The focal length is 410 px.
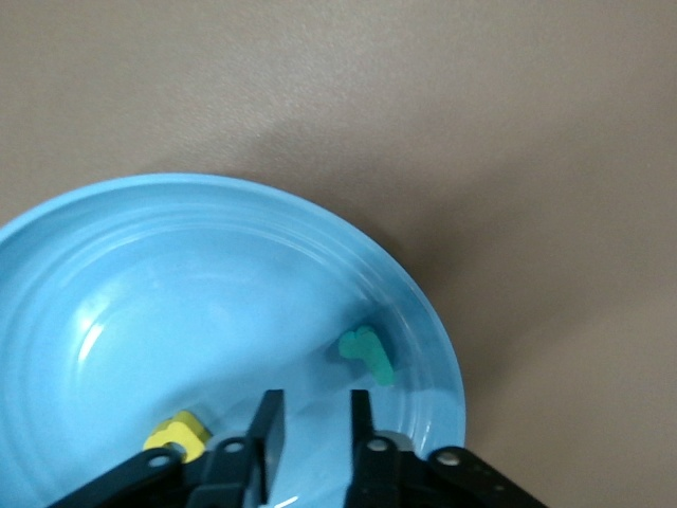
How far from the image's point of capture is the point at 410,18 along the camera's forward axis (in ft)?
0.476

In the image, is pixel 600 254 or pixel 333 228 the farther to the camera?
pixel 600 254

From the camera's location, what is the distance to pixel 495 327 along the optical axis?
0.571 feet

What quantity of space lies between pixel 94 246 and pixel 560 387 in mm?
202

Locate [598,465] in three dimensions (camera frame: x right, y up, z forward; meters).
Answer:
(0.121, -0.098, 0.192)

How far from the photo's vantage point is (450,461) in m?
0.107

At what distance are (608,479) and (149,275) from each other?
22.8 centimetres

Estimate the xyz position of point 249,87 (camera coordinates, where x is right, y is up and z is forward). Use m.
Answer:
(-0.034, 0.062, 0.148)

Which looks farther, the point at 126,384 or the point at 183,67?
the point at 126,384

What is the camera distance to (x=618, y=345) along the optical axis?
178mm

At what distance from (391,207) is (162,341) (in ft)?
0.347

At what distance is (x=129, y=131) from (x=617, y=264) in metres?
0.200

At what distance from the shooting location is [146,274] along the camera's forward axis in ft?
0.516

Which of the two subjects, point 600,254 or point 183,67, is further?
point 600,254

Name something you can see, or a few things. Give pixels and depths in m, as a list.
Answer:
- blue plate (212,287): 0.159 m

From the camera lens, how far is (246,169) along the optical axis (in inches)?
6.09

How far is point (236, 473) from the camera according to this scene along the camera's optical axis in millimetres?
102

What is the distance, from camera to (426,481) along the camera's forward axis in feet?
0.355
